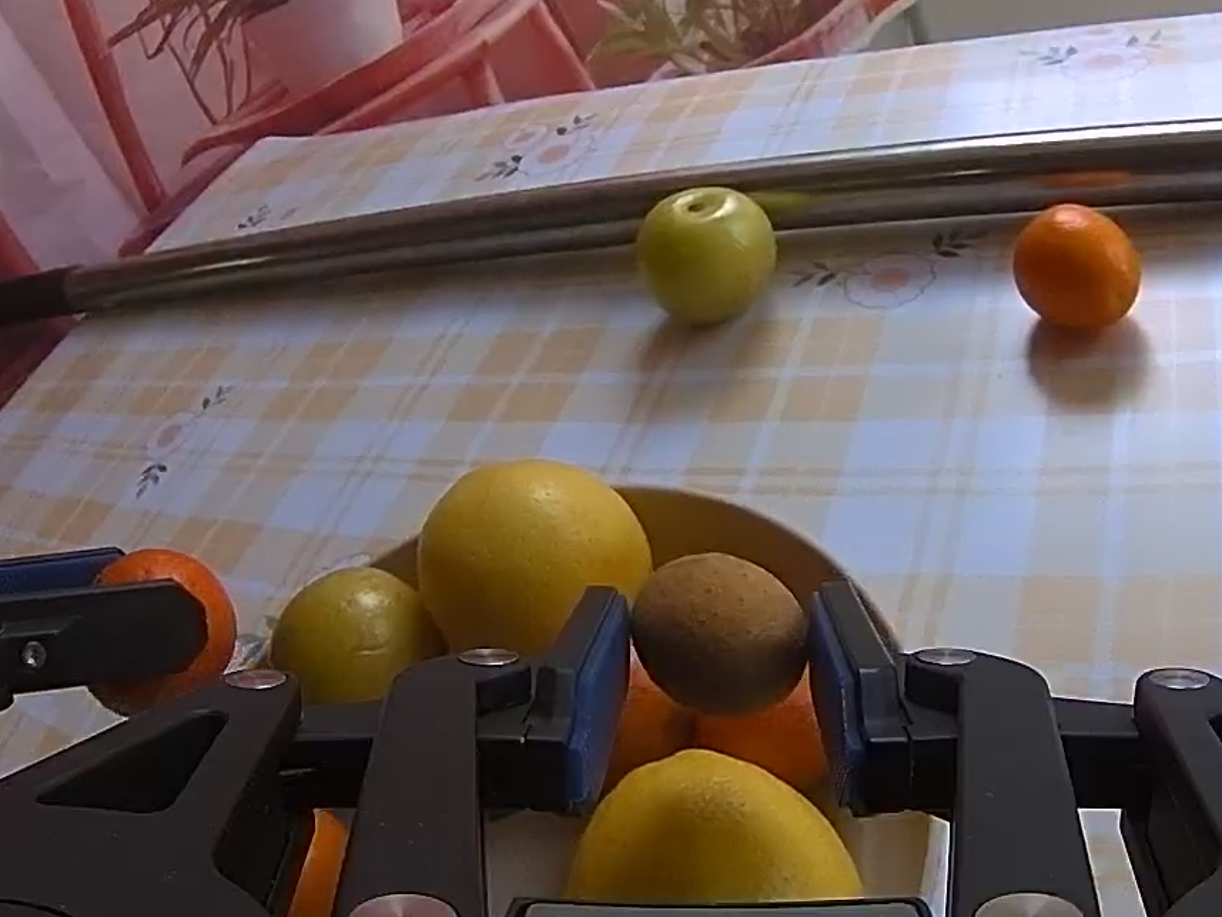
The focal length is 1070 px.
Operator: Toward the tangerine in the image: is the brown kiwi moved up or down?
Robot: Up.
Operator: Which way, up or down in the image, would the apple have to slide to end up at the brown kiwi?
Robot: Down.
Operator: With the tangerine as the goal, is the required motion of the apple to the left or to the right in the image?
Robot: Right.
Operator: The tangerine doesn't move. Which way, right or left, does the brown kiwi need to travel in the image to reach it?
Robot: Right.
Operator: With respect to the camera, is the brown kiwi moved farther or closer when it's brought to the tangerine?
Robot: Farther.
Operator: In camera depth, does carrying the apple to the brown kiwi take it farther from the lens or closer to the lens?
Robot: Closer.
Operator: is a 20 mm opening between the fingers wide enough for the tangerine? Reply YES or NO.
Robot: NO.
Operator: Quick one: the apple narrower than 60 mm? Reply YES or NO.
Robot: YES.
